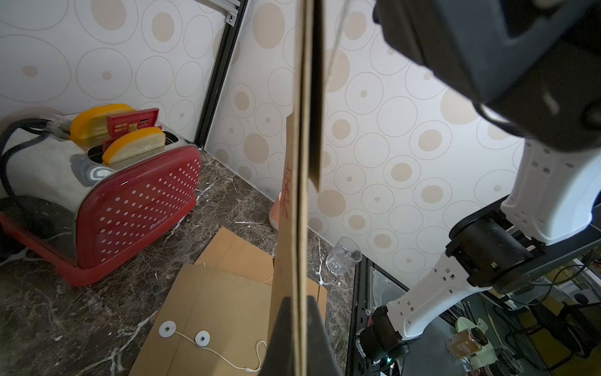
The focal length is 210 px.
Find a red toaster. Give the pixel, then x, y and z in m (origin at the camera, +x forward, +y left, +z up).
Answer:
(97, 195), at (0.285, 0.272, -0.009)

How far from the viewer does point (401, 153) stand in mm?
634

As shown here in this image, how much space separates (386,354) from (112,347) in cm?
51.7

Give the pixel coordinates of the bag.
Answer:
(301,195)

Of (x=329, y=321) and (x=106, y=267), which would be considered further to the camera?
(x=329, y=321)

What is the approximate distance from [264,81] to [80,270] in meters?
0.61

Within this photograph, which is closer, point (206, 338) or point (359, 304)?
point (206, 338)

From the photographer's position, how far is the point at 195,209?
22.33 inches

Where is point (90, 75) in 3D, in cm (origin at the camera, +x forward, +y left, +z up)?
(41.3, 40.7, 20.7)

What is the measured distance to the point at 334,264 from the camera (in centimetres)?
67.4

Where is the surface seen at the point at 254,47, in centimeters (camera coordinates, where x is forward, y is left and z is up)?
(65.5, 13.7, 40.9)

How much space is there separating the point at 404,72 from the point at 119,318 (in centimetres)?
78.3

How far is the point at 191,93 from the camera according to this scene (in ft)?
2.18

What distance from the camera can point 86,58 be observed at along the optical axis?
39.1cm

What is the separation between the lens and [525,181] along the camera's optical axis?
0.773ft

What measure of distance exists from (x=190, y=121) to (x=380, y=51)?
0.64 m

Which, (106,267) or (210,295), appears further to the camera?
(210,295)

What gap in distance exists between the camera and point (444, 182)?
62.7 cm

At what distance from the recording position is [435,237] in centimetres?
69.5
